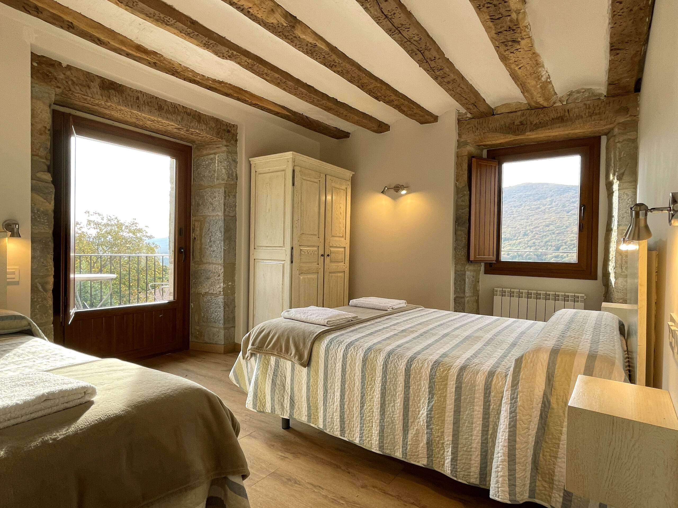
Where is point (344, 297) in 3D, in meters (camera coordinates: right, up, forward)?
(0.07, -0.51, 4.56)

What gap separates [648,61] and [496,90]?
122 cm

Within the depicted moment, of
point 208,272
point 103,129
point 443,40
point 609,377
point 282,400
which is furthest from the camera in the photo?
point 208,272

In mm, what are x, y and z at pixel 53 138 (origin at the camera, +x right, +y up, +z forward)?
(-2144, 867, 2941)

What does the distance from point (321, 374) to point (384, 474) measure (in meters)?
0.56

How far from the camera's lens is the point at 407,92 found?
11.6ft

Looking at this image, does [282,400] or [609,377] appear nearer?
[609,377]

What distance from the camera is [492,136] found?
3838 millimetres

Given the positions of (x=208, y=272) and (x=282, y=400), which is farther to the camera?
(x=208, y=272)

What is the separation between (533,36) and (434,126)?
5.12 ft

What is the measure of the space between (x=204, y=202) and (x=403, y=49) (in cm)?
239

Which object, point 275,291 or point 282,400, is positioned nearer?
point 282,400

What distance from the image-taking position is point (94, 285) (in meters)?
3.39

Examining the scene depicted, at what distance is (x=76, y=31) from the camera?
2.59 meters

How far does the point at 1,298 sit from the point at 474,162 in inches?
154

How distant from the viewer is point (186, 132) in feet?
12.0

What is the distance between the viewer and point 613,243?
3408mm

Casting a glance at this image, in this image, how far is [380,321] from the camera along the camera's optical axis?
8.33 feet

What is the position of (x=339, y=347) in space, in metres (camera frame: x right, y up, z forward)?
(0.00, -0.48, 2.01)

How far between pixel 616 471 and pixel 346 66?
285 centimetres

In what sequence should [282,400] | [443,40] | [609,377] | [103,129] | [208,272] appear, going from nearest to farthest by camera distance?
1. [609,377]
2. [282,400]
3. [443,40]
4. [103,129]
5. [208,272]

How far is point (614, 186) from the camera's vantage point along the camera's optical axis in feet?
11.2

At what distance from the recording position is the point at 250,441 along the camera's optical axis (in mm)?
2172
